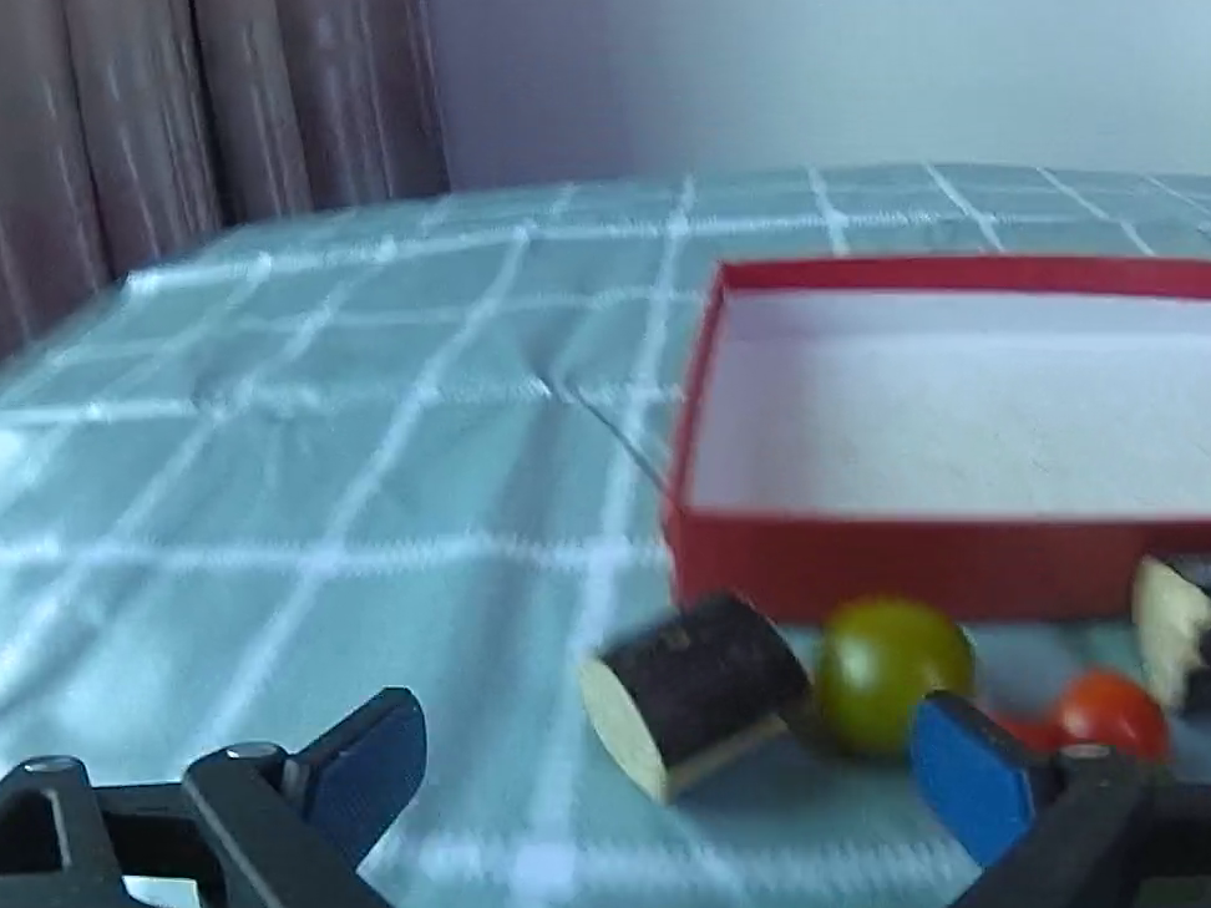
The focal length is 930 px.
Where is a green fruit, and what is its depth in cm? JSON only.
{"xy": [887, 653], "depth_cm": 17.7}
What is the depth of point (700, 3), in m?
1.112
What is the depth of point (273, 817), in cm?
8.3
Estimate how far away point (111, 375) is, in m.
0.426
